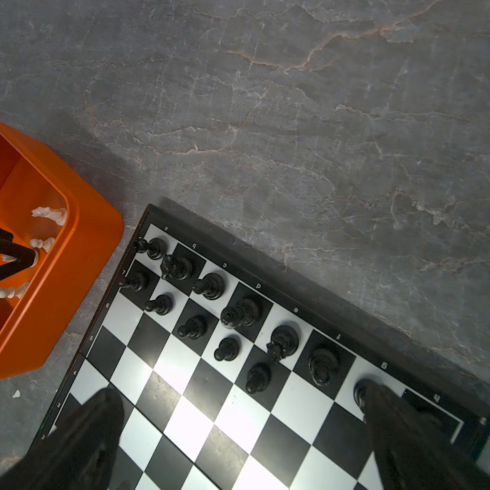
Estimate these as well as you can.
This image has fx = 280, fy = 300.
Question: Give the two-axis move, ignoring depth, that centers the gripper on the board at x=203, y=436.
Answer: 2.7 centimetres left, then 12.5 centimetres down

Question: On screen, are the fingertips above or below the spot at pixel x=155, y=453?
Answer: above

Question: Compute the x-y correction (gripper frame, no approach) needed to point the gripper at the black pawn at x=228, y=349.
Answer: 0.8 centimetres left, then 6.6 centimetres down

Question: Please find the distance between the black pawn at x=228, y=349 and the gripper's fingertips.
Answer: 10.6 centimetres

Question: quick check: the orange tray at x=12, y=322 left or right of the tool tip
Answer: left

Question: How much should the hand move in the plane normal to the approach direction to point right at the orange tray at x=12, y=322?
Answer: 18.7 centimetres left, then 7.0 centimetres down

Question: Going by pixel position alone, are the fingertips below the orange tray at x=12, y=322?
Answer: yes

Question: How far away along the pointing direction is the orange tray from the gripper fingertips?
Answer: 11.6 centimetres

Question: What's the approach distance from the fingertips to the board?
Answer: 6.1 centimetres

